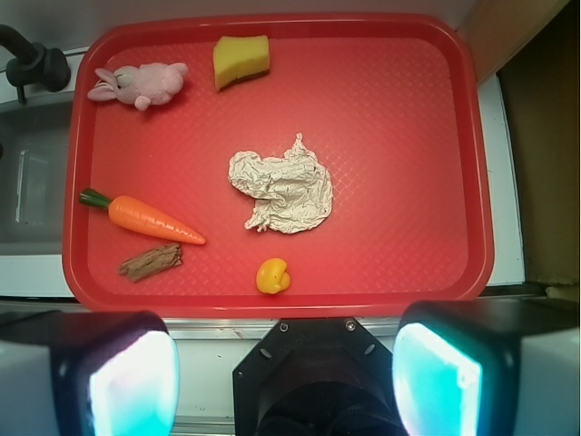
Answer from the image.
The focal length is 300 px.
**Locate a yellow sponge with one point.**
(x=242, y=61)

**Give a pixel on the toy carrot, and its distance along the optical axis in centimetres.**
(x=149, y=219), 28.1 centimetres

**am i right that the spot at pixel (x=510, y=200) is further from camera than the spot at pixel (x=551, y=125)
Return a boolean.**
true

